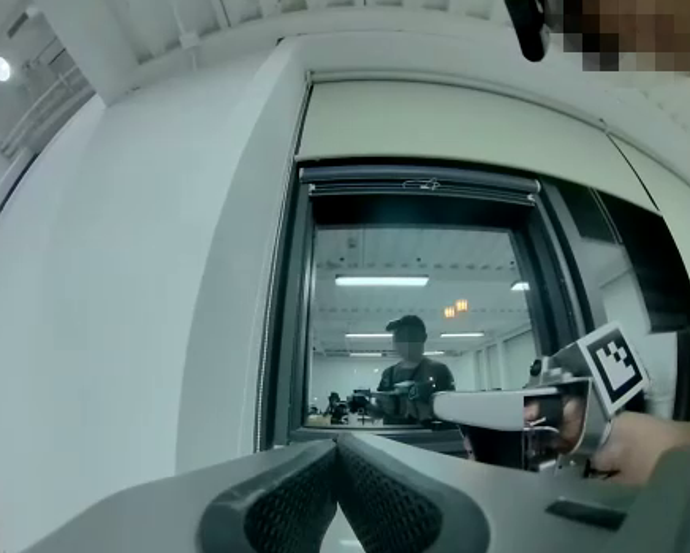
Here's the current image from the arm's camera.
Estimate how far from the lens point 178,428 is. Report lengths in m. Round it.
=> 0.21 meters
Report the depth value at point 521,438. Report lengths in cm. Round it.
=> 16 centimeters
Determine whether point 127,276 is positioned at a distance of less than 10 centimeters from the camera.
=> nope
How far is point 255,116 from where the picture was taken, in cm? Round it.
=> 49 centimeters
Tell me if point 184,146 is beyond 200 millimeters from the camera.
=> yep
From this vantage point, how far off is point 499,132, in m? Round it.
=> 0.78 meters
